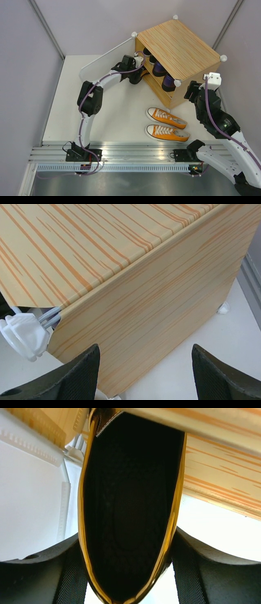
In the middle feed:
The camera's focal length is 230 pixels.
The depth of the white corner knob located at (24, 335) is 6 in.
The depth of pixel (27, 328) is 6 in.
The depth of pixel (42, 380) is 4 in.
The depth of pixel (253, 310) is 19 in.
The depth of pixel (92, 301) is 7 in.
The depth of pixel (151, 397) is 16 in.
